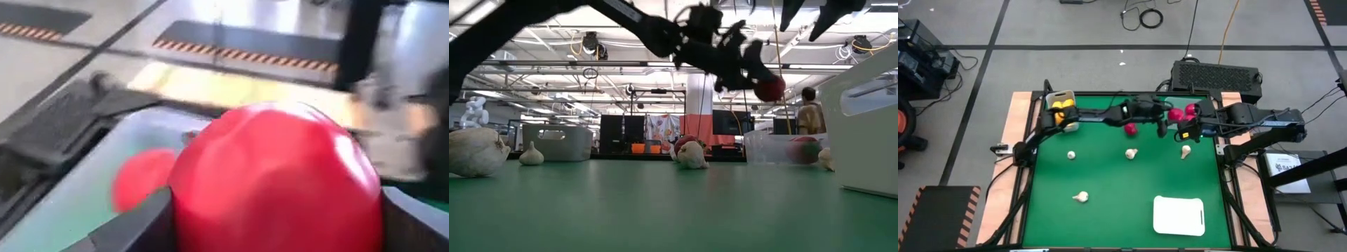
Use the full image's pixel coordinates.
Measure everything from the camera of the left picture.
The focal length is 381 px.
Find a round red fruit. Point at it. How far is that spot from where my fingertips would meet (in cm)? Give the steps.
Where the fingertips would meet: pixel (278, 212), depth ≈ 11.0 cm
Round red fruit: pixel (274, 218), depth ≈ 8.4 cm
Ahead = object depth - fingertip depth = 8.4 - 11.0 = -2.6 cm
Right of the fingertips ≈ -0.3 cm
Down from the fingertips ≈ -0.3 cm
Distance = √(ahead² + right² + down²) = √((-2.6)² + (-0.3)² + (-0.3)²) = 2.6 cm
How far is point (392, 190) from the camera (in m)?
0.10
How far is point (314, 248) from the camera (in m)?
0.08
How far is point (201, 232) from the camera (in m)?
0.09
